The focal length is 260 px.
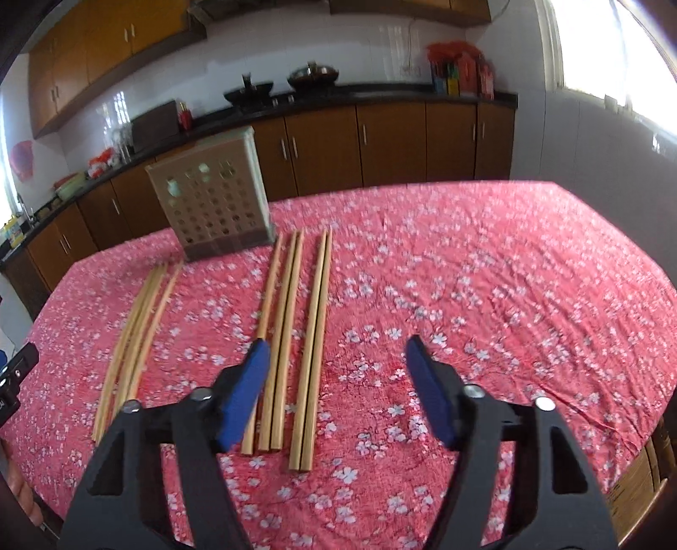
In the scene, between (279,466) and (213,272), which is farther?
(213,272)

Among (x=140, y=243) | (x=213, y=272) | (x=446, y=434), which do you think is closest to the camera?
(x=446, y=434)

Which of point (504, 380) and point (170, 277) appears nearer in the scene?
point (504, 380)

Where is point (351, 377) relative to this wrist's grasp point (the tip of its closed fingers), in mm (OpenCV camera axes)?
(8, 37, 49)

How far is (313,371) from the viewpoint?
180 mm

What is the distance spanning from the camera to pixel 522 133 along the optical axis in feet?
4.221

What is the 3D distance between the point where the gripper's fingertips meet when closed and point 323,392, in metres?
0.063

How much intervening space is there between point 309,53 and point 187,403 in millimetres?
2058

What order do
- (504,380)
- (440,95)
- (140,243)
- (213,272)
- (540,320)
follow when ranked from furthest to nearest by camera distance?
(440,95) → (140,243) → (213,272) → (540,320) → (504,380)

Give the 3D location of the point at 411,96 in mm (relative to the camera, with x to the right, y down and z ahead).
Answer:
(412, -1010, 1184)

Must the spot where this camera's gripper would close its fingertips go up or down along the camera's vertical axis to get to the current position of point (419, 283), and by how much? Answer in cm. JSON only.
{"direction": "up", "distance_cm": 2.8}

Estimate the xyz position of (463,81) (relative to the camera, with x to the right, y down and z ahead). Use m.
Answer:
(0.887, -1.368, 1.302)

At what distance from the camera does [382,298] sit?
0.236m

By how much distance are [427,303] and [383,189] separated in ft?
0.910

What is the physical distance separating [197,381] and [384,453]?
15.4 centimetres

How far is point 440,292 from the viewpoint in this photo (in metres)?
0.231

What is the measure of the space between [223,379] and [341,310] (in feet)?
0.507

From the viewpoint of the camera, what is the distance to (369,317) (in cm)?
22.1

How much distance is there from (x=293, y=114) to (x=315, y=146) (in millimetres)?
217

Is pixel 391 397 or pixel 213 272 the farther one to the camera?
pixel 213 272

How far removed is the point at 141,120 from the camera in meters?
1.281

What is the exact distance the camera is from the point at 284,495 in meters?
0.114

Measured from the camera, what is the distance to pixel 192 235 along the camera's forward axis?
302 mm

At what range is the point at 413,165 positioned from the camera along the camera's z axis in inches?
57.36

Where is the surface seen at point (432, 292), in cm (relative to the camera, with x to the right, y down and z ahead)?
(8.8, 1.6, 23.4)

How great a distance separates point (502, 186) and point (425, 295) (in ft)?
1.265

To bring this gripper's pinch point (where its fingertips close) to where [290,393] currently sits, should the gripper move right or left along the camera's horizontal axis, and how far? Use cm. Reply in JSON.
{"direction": "left", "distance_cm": 3.6}
